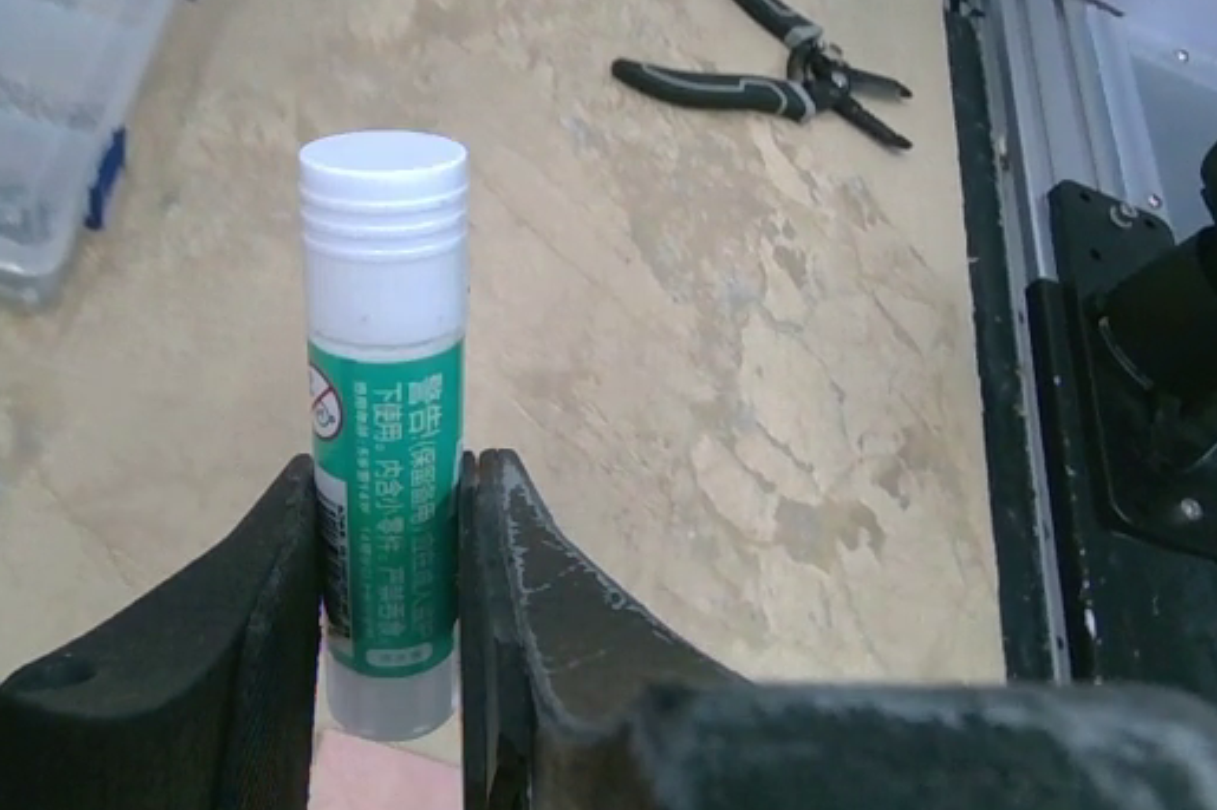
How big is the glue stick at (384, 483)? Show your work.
Real size ≈ 7.7 cm
Edge pixels: (384, 131), (384, 740)
Size in pixels = 740 - 131 = 609 px
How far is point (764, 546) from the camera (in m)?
0.37
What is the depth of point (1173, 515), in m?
0.42
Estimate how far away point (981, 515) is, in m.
0.41
